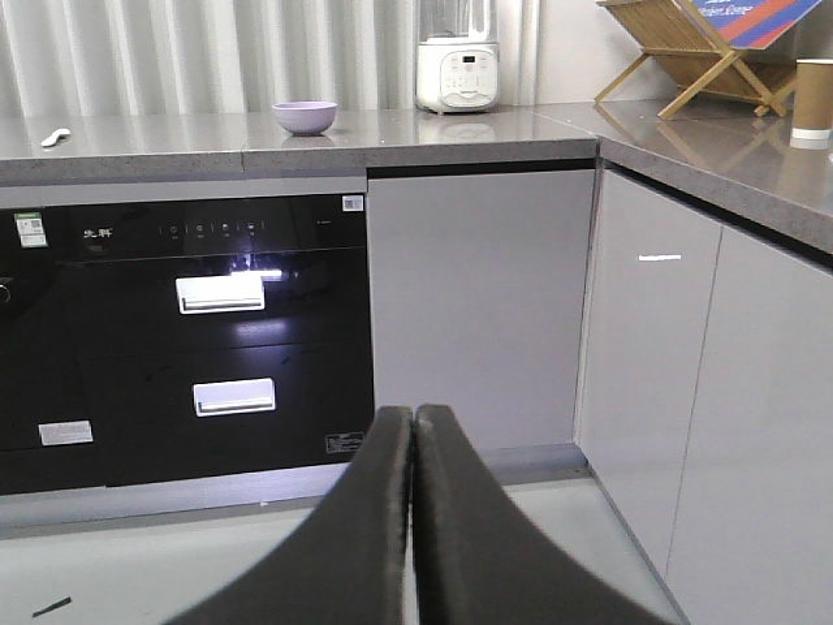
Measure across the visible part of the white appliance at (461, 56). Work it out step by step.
Real size: about 20.4 cm
Opposite edges: (417, 56), (497, 56)
Size in the image = 497 - 417 = 80 px
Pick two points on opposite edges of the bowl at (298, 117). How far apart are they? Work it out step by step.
Real size: about 11.4 cm
Opposite edges: (276, 117), (333, 117)
Size in the image = 333 - 276 = 57 px
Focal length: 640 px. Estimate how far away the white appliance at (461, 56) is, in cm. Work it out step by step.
Distance from the camera = focal length * real size / size in the image = 640 * 20.4 / 80 = 163.2 cm
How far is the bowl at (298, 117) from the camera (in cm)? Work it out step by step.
Distance from the camera = focal length * real size / size in the image = 640 * 11.4 / 57 = 128.0 cm
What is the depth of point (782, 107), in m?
1.461
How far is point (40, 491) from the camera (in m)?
1.406
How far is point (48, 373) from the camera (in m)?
1.313
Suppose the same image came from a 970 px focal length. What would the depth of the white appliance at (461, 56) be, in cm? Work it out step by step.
Distance from the camera = focal length * real size / size in the image = 970 * 20.4 / 80 = 247.3 cm
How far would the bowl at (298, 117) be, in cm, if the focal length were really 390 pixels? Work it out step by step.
Distance from the camera = focal length * real size / size in the image = 390 * 11.4 / 57 = 78.0 cm
